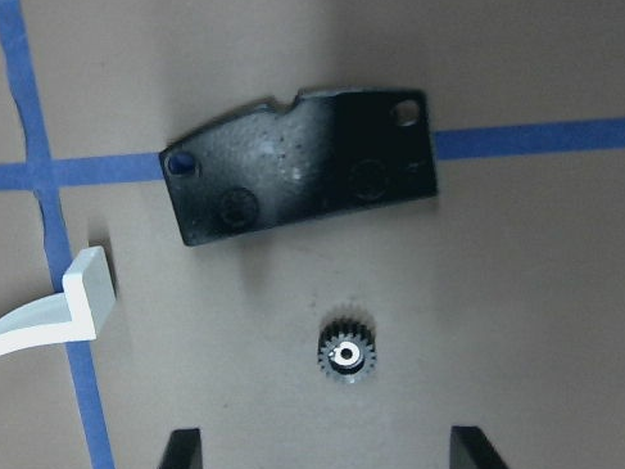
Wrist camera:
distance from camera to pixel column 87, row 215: 0.212 metres
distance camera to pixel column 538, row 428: 0.236 metres
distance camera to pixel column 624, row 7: 0.187 metres
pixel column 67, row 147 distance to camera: 0.204 metres
